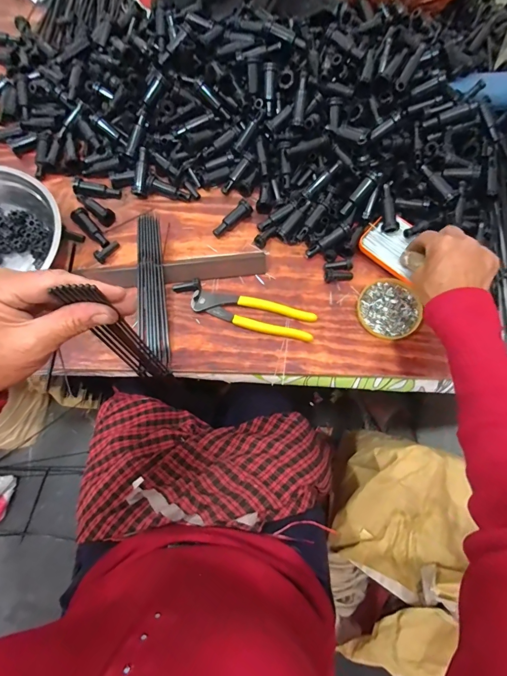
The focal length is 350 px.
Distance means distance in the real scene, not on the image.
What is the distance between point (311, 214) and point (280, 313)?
15.2 centimetres

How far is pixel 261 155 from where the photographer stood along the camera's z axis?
1.708 ft

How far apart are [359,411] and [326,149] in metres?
0.86

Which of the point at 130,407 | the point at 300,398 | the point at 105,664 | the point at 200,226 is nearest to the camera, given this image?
the point at 105,664

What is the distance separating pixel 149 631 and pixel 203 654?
52 millimetres

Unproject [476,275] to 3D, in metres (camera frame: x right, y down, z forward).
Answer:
(0.245, -0.069, 0.381)

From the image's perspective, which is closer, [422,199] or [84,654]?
[84,654]

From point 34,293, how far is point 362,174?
439 mm

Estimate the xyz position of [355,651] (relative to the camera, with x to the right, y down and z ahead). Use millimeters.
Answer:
(193, 595, 659)

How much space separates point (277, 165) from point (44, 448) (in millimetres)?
1143

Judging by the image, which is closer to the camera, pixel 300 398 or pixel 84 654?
pixel 84 654

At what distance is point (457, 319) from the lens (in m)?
0.36

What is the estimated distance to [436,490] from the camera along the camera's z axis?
615 millimetres

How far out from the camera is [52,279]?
0.793 ft

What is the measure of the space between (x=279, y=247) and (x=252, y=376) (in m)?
0.19

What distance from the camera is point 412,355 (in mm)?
456

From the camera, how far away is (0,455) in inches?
45.49

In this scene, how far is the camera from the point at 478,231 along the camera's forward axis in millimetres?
486

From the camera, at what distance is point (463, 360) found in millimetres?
348

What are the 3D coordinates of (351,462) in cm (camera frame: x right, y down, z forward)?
(21.1, 26.7, 74.6)

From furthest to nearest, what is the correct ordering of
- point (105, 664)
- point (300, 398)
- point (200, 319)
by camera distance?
1. point (300, 398)
2. point (200, 319)
3. point (105, 664)

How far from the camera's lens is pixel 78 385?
1.16 metres

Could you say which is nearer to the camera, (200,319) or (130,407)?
(200,319)
